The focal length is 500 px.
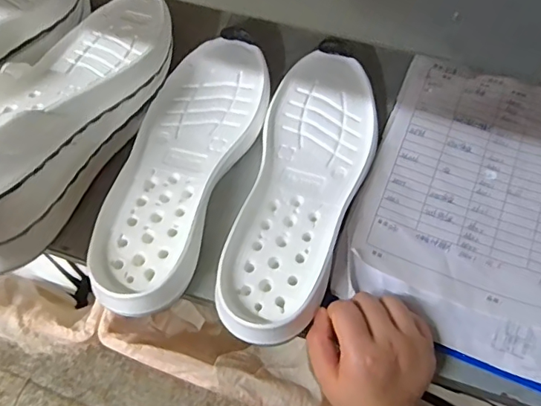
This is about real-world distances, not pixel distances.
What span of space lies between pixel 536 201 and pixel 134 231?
1.163 ft

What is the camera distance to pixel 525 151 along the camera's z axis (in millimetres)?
457

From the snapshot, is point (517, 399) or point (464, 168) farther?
point (464, 168)

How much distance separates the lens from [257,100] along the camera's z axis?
483 mm

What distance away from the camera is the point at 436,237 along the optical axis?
16.97 inches

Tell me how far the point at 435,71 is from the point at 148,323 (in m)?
0.683

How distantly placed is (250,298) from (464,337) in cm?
17.6

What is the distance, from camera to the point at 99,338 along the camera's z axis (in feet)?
2.831

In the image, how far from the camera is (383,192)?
44.9 cm

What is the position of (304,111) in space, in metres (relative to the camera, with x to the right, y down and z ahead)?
(0.033, -0.089, 0.483)

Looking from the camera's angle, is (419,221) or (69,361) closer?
(419,221)

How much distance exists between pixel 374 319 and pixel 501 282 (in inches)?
4.85

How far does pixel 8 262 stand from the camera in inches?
17.61

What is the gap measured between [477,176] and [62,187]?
368mm

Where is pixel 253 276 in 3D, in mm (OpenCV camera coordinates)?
(-14, 61, 409)

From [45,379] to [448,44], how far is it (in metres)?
1.497

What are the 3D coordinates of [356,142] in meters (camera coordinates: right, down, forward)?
(0.080, -0.057, 0.465)

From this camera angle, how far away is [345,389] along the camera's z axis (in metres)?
0.369

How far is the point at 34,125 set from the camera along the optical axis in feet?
1.232

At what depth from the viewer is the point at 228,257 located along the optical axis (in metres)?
0.415

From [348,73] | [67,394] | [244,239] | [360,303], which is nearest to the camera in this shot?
[360,303]

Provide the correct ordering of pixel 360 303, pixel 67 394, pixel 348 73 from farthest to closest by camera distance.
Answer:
1. pixel 67 394
2. pixel 348 73
3. pixel 360 303

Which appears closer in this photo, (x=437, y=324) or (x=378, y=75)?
(x=437, y=324)
